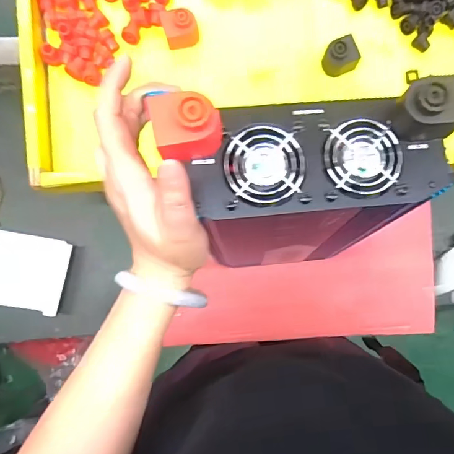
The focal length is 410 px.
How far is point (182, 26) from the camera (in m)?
0.462
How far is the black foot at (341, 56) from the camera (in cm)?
49.8
